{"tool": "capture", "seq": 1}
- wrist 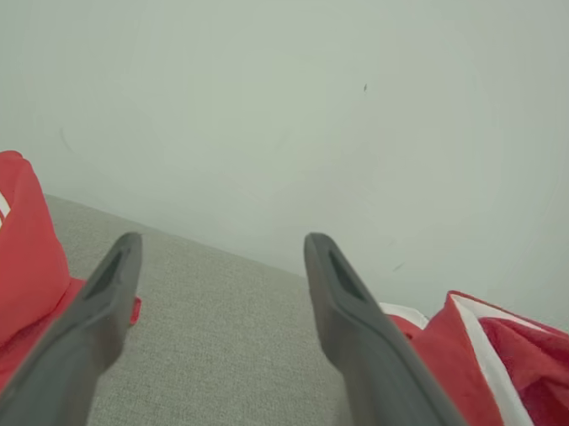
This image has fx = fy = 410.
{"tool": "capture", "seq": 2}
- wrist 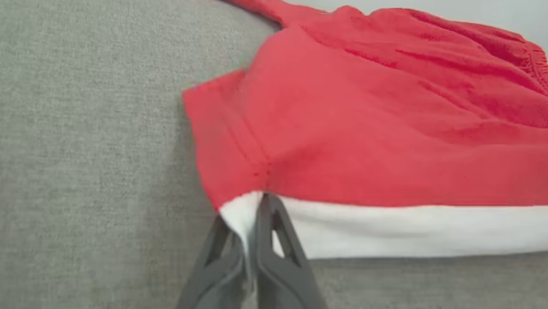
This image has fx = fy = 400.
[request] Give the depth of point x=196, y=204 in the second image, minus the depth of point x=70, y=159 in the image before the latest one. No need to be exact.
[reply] -44 centimetres.
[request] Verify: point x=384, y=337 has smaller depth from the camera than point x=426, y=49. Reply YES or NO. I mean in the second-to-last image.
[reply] YES.
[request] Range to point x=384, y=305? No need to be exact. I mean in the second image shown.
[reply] 14 centimetres.
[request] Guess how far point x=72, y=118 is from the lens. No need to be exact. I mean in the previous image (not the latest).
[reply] 56 centimetres.
